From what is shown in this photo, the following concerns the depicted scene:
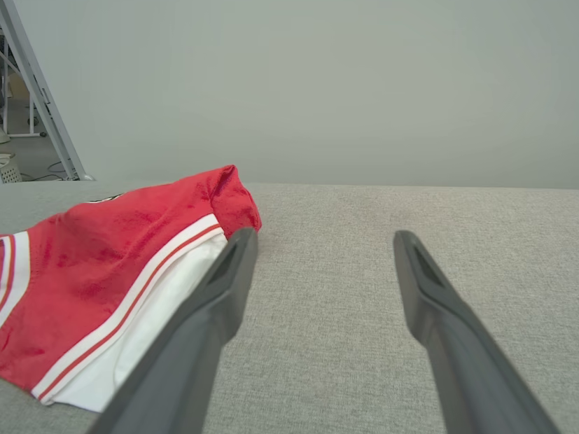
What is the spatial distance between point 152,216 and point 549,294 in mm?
311

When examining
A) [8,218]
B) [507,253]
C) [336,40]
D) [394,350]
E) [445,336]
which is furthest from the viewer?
[336,40]

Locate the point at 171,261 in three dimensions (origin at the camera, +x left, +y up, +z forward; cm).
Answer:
(8.3, -3.2, 25.1)

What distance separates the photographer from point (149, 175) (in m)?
0.809

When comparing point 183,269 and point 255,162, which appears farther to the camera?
point 255,162

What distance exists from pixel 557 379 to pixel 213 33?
64.1 centimetres

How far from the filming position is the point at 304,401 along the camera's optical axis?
20.1 cm

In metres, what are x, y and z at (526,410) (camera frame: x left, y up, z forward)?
(-0.039, -0.032, 0.054)

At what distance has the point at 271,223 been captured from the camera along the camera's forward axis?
1.198 feet

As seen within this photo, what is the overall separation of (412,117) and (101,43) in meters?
0.601

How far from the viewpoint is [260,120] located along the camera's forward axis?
64.7 centimetres

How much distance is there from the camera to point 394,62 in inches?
20.57

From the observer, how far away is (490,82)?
49.6cm

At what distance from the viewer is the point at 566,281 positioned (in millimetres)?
257

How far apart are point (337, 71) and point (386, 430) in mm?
518

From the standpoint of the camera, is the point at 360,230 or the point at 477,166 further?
the point at 477,166

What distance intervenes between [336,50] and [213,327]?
1.822 feet

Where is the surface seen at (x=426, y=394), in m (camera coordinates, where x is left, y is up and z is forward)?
(-0.079, -0.103, 0.194)

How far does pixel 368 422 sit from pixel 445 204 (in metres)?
0.268

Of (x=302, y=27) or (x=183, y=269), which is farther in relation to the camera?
(x=302, y=27)

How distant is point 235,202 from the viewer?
291 millimetres

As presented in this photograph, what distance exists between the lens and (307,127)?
625 millimetres

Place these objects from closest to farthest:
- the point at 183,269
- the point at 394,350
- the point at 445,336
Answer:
the point at 445,336 → the point at 394,350 → the point at 183,269
